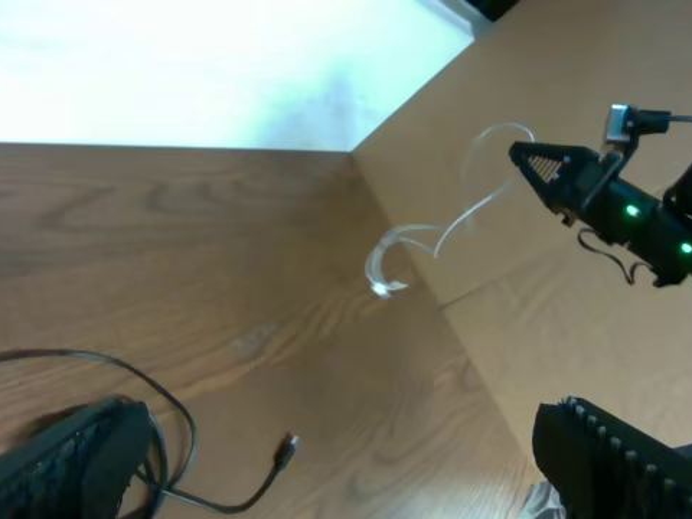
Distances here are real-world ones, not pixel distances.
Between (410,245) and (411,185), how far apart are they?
13.3 centimetres

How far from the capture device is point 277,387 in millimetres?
614

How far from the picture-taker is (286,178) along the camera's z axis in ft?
2.824

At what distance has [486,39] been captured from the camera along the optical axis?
0.878 m

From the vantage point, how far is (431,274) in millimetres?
1025

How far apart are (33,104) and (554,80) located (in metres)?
0.789

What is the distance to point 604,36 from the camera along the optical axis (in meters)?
0.773

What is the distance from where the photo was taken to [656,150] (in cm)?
76.2

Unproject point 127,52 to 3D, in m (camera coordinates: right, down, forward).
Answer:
(-0.232, -0.220, 0.493)

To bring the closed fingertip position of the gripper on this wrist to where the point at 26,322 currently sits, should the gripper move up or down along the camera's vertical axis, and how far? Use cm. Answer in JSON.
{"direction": "down", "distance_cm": 2.6}

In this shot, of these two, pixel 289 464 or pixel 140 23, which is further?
pixel 289 464

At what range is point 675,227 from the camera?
43.7cm

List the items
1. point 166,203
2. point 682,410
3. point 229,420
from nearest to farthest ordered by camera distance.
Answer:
1. point 229,420
2. point 166,203
3. point 682,410

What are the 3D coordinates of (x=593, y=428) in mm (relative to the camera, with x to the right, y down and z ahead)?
(41, 28, 77)

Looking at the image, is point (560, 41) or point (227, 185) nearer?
point (227, 185)

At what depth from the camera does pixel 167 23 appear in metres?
0.488

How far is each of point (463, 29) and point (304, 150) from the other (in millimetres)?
371

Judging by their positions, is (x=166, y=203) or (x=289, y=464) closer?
(x=289, y=464)

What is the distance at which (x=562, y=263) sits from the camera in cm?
87.1

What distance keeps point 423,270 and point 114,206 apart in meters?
0.653

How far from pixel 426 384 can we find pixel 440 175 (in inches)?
16.62

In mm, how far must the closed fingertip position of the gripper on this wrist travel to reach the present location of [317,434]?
563

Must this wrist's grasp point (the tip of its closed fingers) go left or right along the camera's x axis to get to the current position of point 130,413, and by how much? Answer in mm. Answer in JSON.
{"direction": "left", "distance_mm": 37}

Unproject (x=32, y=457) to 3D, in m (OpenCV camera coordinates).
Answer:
(-0.044, 0.028, 0.066)

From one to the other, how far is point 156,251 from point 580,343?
758 mm

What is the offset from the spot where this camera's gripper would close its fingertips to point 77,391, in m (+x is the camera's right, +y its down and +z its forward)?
(-0.256, 0.093, 0.349)

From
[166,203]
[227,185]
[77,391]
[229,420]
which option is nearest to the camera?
[77,391]
